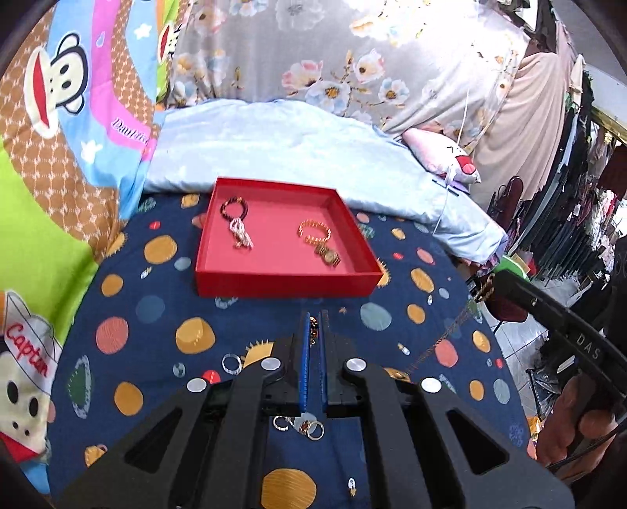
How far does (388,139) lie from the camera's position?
1135 mm

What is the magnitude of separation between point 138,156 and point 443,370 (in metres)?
0.661

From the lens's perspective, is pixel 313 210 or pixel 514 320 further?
pixel 514 320

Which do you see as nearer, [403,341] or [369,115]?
[403,341]

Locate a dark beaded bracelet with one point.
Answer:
(234,208)

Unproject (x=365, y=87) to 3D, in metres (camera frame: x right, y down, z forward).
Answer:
(0.259, -0.829, 0.971)

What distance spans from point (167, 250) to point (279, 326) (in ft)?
0.663

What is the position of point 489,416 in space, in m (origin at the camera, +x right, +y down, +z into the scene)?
(0.259, 0.238, 0.221)

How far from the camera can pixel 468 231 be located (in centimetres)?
65.1

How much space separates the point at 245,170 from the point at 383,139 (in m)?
0.926

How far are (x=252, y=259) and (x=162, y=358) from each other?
191mm

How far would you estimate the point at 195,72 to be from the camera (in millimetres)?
775

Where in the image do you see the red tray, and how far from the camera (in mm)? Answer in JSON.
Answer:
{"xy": [282, 280], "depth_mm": 279}

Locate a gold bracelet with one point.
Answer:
[314, 231]

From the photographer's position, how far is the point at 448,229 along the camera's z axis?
62.6 centimetres

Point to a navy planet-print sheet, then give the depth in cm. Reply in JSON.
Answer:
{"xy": [157, 313], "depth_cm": 23.6}

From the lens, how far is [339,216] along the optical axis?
454 millimetres

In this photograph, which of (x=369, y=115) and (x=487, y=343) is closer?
(x=487, y=343)

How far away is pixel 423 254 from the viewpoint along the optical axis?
0.489m

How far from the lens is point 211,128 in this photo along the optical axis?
0.644 metres

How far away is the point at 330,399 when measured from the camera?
2.55 inches
